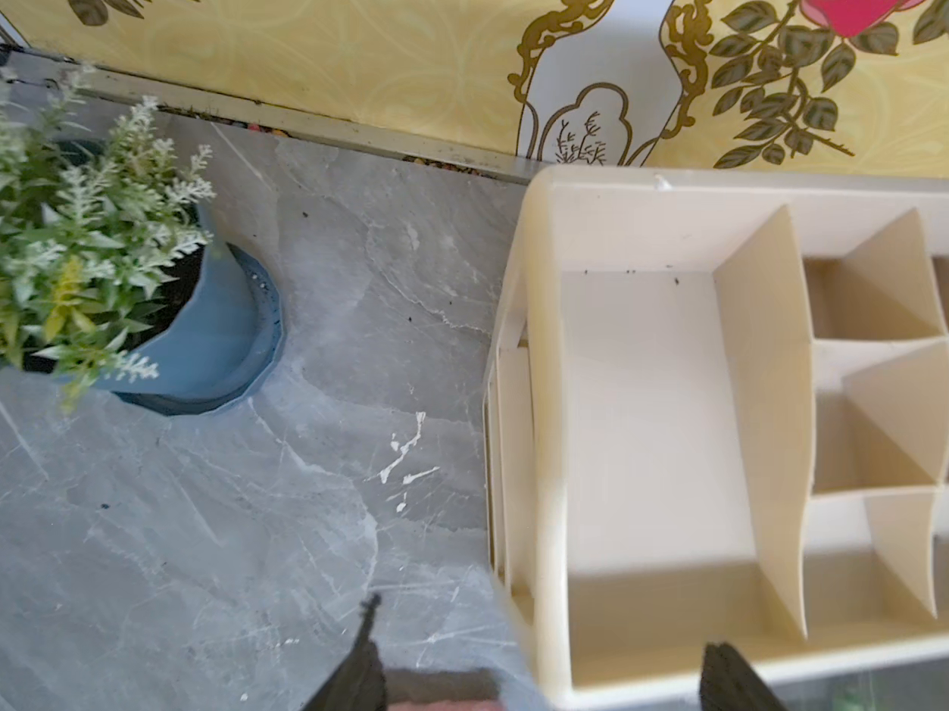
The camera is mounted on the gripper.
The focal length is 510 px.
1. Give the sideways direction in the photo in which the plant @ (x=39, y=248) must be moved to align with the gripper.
Right
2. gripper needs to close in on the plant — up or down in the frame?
Up
